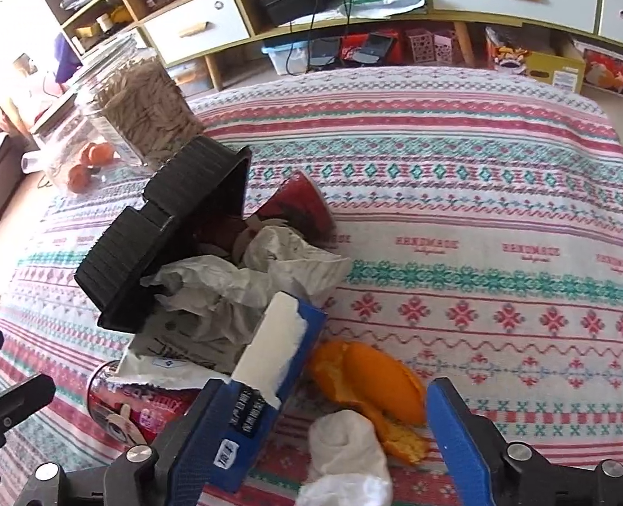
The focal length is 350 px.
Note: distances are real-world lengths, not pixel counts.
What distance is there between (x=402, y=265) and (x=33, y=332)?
37.7cm

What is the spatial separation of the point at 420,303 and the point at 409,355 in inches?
1.24

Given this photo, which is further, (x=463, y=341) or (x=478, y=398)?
(x=463, y=341)

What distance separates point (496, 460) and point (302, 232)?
6.48 inches

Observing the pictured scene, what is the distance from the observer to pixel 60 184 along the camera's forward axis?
39.6 cm

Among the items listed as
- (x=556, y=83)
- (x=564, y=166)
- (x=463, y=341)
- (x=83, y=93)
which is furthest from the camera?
(x=556, y=83)

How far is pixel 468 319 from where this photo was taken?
0.18m

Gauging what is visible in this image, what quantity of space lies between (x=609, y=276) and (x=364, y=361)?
0.17 m

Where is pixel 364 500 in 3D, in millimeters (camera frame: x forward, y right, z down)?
(107, 20, 94)

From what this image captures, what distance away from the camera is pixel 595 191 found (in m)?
0.20

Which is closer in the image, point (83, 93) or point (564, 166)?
point (564, 166)

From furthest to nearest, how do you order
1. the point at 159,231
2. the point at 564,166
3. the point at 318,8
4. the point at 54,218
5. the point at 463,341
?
the point at 318,8 → the point at 54,218 → the point at 564,166 → the point at 463,341 → the point at 159,231

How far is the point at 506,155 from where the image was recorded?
0.24 metres

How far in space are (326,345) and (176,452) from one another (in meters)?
0.11

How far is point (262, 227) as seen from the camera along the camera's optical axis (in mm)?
195

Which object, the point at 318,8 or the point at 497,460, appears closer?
the point at 497,460

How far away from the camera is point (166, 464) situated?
6.5 cm

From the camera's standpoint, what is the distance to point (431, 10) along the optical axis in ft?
2.41

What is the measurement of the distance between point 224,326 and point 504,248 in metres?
0.18

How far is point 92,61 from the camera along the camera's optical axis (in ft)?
0.91

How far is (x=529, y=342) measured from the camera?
0.521 ft

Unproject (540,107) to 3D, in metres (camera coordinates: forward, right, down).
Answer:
(0.259, 0.215, -0.147)

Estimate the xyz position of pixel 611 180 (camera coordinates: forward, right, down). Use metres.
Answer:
(0.207, 0.248, -0.071)
